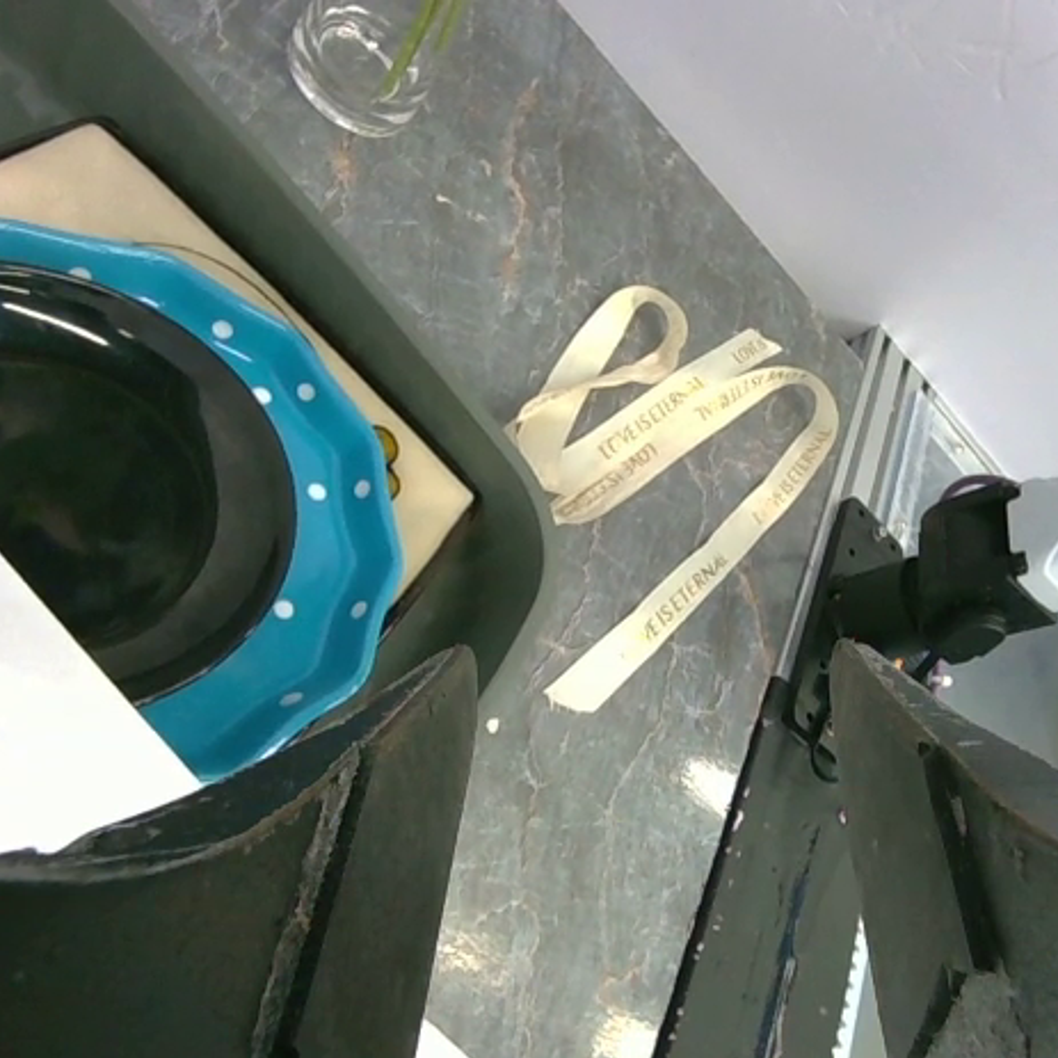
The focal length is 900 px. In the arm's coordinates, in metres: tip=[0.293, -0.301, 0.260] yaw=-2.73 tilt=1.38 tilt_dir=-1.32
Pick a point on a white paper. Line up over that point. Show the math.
White paper: at (37, 755)
Going straight down, the gripper lands at: (222, 833)
Gap right in the picture ≈ -0.069 m
Gap up in the picture ≈ 0.005 m
Picture right, in the arm's axes = (cos(yaw), sin(yaw)) = (cos(-2.73), sin(-2.73)) = (-0.916, -0.400)
Picture up, in the arm's axes = (-sin(yaw), cos(yaw)) = (0.400, -0.916)
Move = gap right · picture right + gap up · picture up = -0.069 · (-0.916, -0.400) + 0.005 · (0.400, -0.916) = (0.065, 0.023) m
Target = tip + move = (0.293, -0.301) + (0.065, 0.023) = (0.358, -0.278) m
Length of the move = √(0.065² + 0.023²) = 0.069 m
Already lined up (within 0.02 m)? 0.069 ≥ 0.02, so no
